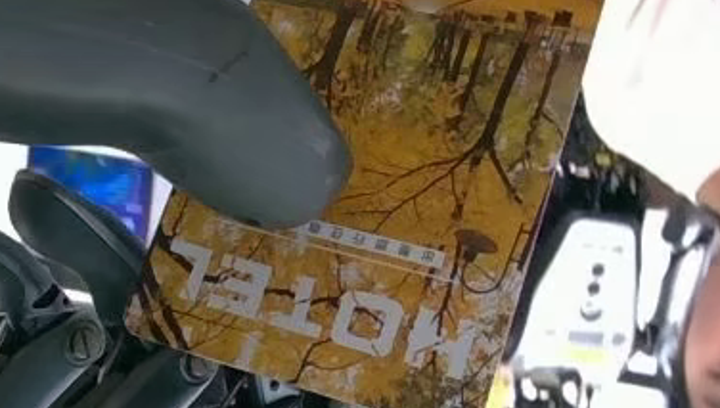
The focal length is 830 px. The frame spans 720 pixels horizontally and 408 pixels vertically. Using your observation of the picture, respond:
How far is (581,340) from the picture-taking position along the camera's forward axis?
181.7 cm

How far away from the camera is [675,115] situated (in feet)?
2.29

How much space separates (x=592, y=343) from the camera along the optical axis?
1821mm

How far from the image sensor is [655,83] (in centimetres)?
69.5
